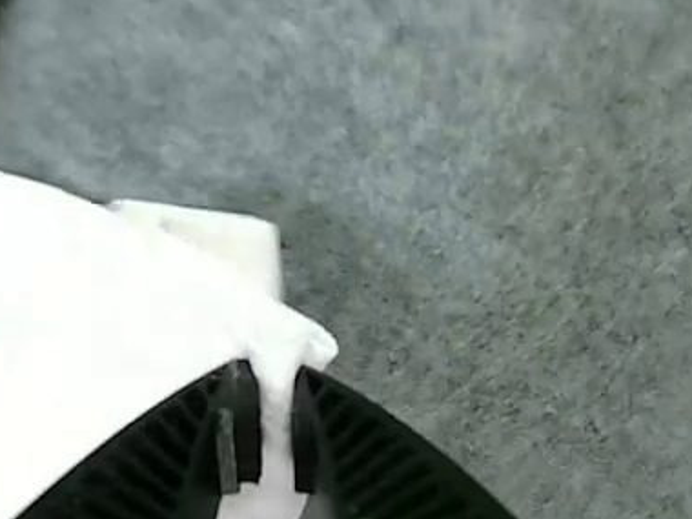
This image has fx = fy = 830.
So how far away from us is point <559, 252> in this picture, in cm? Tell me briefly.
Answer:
The estimated depth of point <559, 252> from the camera is 17.7 centimetres.
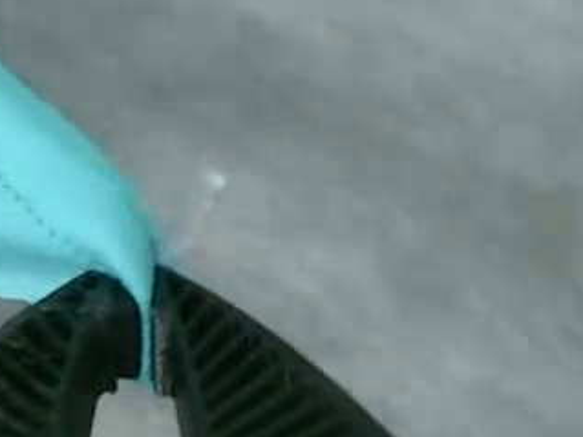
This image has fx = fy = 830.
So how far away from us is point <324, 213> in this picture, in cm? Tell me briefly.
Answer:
The estimated depth of point <324, 213> from the camera is 21.0 centimetres.
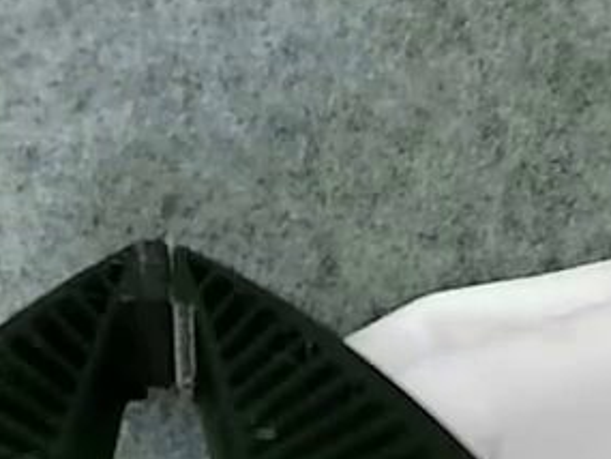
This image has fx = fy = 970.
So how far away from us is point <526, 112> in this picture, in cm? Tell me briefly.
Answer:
The estimated depth of point <526, 112> from the camera is 13.6 centimetres.
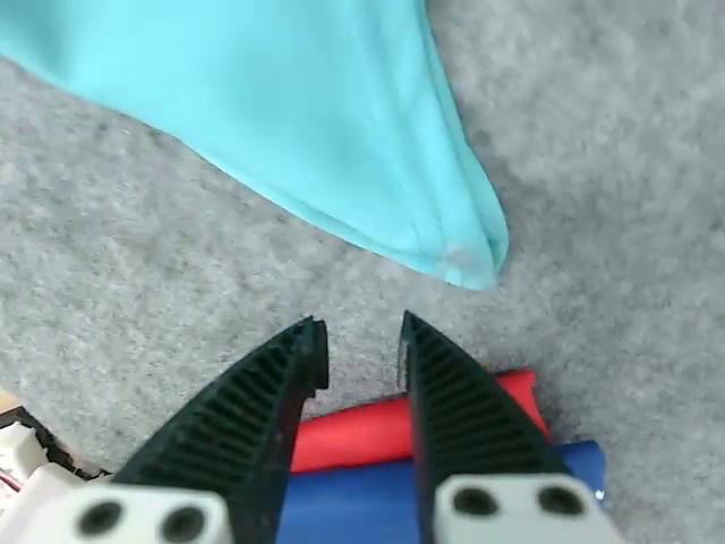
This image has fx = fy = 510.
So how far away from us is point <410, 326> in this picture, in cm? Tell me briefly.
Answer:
The estimated depth of point <410, 326> from the camera is 12.7 centimetres.
